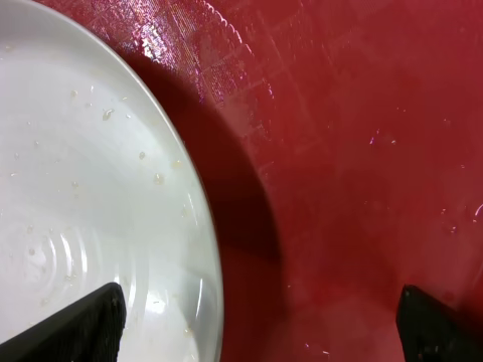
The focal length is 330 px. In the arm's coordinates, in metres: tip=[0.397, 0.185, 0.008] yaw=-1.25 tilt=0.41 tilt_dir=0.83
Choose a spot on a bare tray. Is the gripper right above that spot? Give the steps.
Bare tray: pixel (374, 151)
Where the gripper would land: (269, 280)
Error right in the image ~ 0.032 m
Error up in the image ~ 0.043 m
Image right, in the arm's axes = (cos(yaw), sin(yaw)) = (cos(-1.25), sin(-1.25)) = (0.315, -0.949)
Image up, in the arm's axes = (-sin(yaw), cos(yaw)) = (0.949, 0.315)
Move = error right * image right + error up * image up = 0.032 * (0.315, -0.949) + 0.043 * (0.949, 0.315) = (0.051, -0.017) m
Target = tip + move = (0.397, 0.185) + (0.051, -0.017) = (0.448, 0.168) m
Length of the move = sqrt(0.051**2 + (-0.017)**2) = 0.054 m
Lined up (within 0.02 m)? 0.054 >= 0.02, so no
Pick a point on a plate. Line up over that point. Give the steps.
Plate: pixel (72, 181)
Where the gripper would land: (269, 280)
Error right in the image ~ -0.070 m
Error up in the image ~ 0.033 m
Image right, in the arm's axes = (cos(yaw), sin(yaw)) = (cos(-1.25), sin(-1.25)) = (0.315, -0.949)
Image up, in the arm's axes = (-sin(yaw), cos(yaw)) = (0.949, 0.315)
Move = error right * image right + error up * image up = -0.070 * (0.315, -0.949) + 0.033 * (0.949, 0.315) = (0.009, 0.077) m
Target = tip + move = (0.397, 0.185) + (0.009, 0.077) = (0.406, 0.262) m
Length of the move = sqrt(0.009**2 + 0.077**2) = 0.078 m
Lined up already (within 0.02 m)? 0.078 >= 0.02, so no
